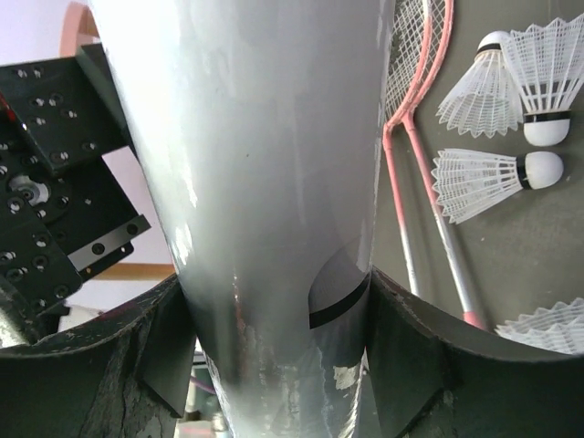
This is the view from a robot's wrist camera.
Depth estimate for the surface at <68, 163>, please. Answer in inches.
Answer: approx. 6.5 in
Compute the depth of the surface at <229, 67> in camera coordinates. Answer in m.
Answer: approx. 0.063 m
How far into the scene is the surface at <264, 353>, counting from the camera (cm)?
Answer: approx. 10.0 cm
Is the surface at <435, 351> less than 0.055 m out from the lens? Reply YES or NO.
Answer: NO
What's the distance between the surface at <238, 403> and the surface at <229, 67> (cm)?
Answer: approx. 10.3 cm
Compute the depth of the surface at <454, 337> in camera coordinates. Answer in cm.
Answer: approx. 7.8 cm
